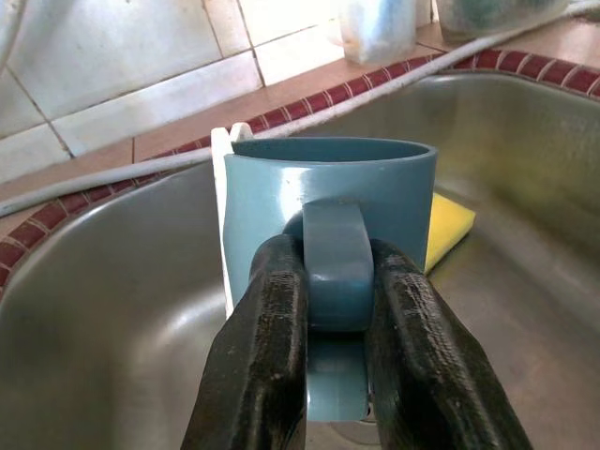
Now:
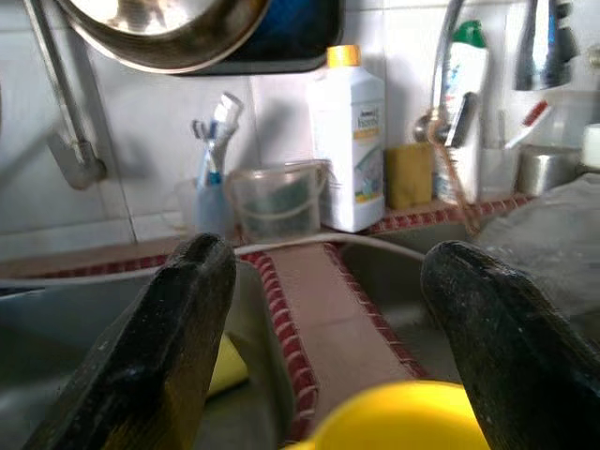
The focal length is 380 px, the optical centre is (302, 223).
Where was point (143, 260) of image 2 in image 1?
[312, 99]
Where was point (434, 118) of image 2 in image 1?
out of view
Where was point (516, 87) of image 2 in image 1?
out of view
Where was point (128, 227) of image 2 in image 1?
[253, 64]
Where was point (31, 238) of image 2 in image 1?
[124, 108]
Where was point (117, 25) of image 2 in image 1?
out of view
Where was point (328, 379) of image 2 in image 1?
out of view
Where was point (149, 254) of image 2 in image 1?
[311, 92]
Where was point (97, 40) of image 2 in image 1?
out of view
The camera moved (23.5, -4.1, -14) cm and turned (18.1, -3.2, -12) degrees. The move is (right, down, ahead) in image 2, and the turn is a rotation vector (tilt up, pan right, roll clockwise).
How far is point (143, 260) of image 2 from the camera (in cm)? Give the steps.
Same point in image 1: (312, 99)
Lens distortion: small
Without the rotation = (312, 99) rotated by (-18.1, 3.2, 12) degrees = (345, 229)
Disparity in x = 345 − 143 = 202 px
Pixels from centre = 345 − 302 = 43 px
Depth = (focal length × move right − pixels from centre × move ahead) / disparity = (380 × 23.5 − 43 × (-14)) / 202 = (8930 − (-602)) / 202 = 9532 / 202 = 47.2 cm
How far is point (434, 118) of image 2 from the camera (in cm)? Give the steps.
Same point in image 1: out of view, so can't triangulate
Depth ≈ 53.4 cm
